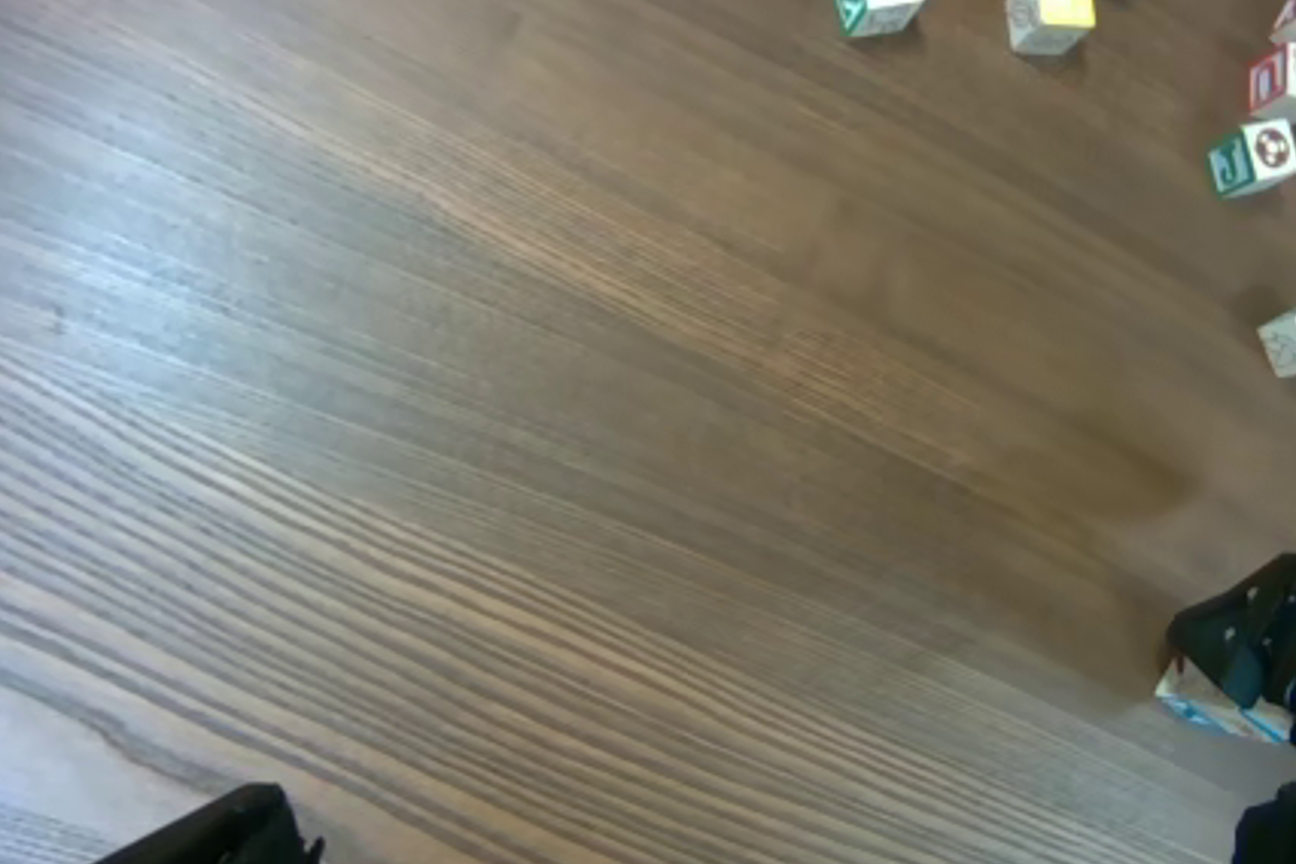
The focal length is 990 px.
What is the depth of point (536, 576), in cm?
41.8
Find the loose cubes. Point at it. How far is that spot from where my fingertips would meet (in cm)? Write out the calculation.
Where the fingertips would meet: pixel (776, 838), depth: about 9.5 cm
Loose cubes: pixel (1282, 83), depth: about 52.1 cm
Forward = object depth - fingertip depth = 52.1 - 9.5 = 42.6 cm
Right of the fingertips: about 26.5 cm
Down from the fingertips: about -24.9 cm
Straight-line distance = sqrt(forward^2 + right^2 + down^2) = sqrt(42.6^2 + 26.5^2 + (-24.9)^2) = 56.0 cm
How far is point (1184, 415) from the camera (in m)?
0.517
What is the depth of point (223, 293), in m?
0.392
